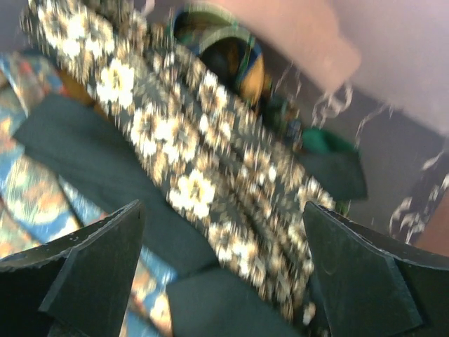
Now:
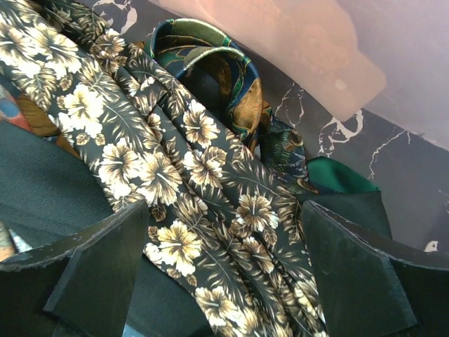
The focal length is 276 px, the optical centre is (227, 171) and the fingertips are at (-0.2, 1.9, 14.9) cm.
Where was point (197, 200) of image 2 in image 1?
[210, 157]
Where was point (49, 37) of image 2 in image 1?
[90, 21]
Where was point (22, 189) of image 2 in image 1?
[70, 147]
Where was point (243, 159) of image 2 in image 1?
[246, 125]
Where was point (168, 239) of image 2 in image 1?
[187, 188]
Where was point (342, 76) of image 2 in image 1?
[329, 55]
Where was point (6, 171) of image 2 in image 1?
[57, 132]
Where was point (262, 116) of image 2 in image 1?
[263, 90]
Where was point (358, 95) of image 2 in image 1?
[341, 71]
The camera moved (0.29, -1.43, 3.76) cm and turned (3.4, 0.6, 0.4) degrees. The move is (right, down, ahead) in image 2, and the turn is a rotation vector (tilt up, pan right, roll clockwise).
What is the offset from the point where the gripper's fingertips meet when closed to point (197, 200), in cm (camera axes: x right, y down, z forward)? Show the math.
In image 1: (210, 157)
Lens distortion: small
With the camera's turn undone = (210, 157) rotated by (-3.4, -0.6, -0.4) degrees = (207, 174)
Shift in y = 174 - 200 = -26 px
Pixels from centre = 174 - 171 = 3 px
Depth = (focal length * move down - pixels from centre * move ahead) / shift = (276 * (-1.43) - 3 * 3.76) / (-26) = (-394.68 - 11.28) / (-26) = -405.96 / (-26) = 15.6 cm
Right of the camera = (x - centre x) * depth / focal length = (197 - 227) * 15.6 / 276 = -1.7 cm
Down from the camera = (y - centre y) * depth / focal length = (200 - 171) * 15.6 / 276 = 1.6 cm
Offset = (right, down, depth) - fingertips = (-1.7, 1.6, 15.6) - (-0.2, 1.9, 14.9) = (-1.5, -0.3, 0.7) cm
Is that point where the fingertips would close? maybe
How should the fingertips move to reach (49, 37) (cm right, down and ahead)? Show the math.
In image 1: (90, 21)
Lens distortion: small
With the camera's turn undone = (90, 21) rotated by (-3.4, -0.6, -0.4) degrees = (90, 42)
Shift in x = 90 - 49 = 41 px
Pixels from centre = 90 - 227 = -137 px
Depth = (focal length * move right - pixels from centre * move ahead) / shift = (276 * 0.29 - (-137) * 3.76) / 41 = (80.04 - (-515.12)) / 41 = 595.16 / 41 = 14.5 cm
Right of the camera ≈ -9.5 cm
Down from the camera ≈ -7.1 cm
Offset = (right, down, depth) - fingertips = (-9.5, -7.1, 14.5) - (-0.2, 1.9, 14.9) = (-9.3, -9.0, -0.4) cm
Is that point where the fingertips would close? no
